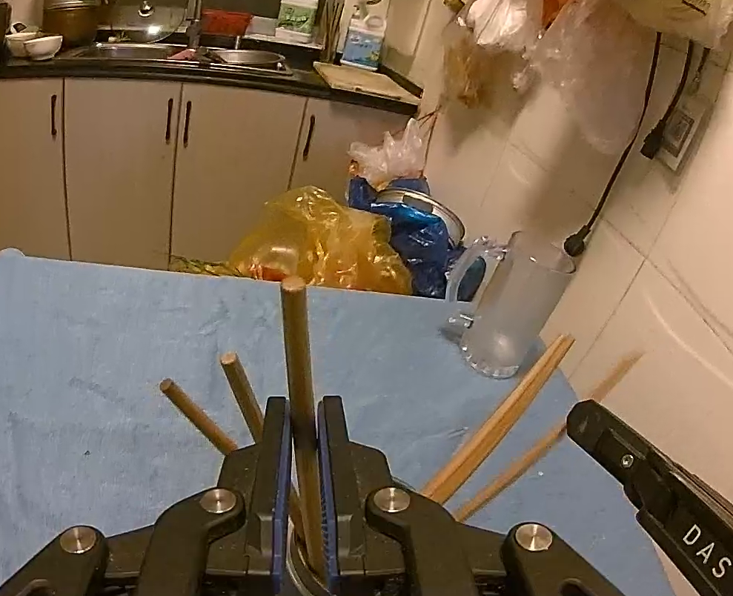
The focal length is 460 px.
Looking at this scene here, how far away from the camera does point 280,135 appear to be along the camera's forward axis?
1.283 meters

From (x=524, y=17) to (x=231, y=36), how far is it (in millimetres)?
1204

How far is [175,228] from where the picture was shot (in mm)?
1387

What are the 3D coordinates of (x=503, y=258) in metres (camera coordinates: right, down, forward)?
(0.145, -0.041, 0.465)

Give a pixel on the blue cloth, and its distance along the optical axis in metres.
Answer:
[50,391], 0.308 metres

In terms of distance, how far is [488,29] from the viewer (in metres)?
0.780

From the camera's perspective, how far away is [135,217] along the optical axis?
132.7 centimetres

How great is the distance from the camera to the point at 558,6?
626 millimetres

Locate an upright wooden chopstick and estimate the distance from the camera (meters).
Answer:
(299, 347), 0.104 meters

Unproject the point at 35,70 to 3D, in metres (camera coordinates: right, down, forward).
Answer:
(-0.936, -0.672, 0.938)

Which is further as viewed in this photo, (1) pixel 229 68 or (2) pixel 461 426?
(1) pixel 229 68

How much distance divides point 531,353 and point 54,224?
1.463 metres

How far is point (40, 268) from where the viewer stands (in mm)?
413

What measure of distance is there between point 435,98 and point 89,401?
46.90 inches

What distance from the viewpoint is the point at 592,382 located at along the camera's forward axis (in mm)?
648

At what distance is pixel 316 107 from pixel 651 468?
4.301 feet

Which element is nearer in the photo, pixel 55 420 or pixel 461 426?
pixel 55 420

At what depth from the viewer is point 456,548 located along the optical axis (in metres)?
0.067
